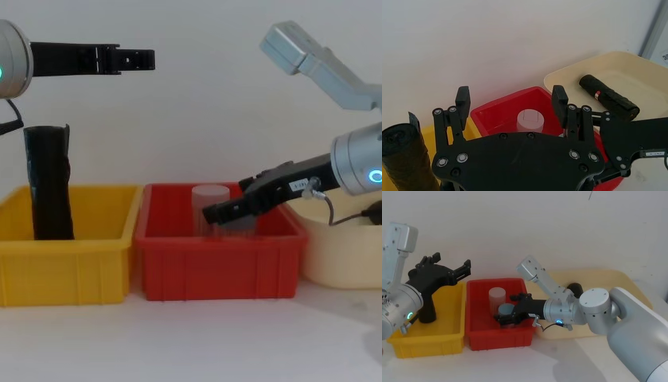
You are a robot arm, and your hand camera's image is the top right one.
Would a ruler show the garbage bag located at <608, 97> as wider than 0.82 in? yep
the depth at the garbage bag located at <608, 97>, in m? around 0.513 m
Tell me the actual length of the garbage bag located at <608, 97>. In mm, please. around 175 mm
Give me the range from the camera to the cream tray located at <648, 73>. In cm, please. around 62.2 cm
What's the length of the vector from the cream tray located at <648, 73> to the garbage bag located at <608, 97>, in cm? around 22.4 cm
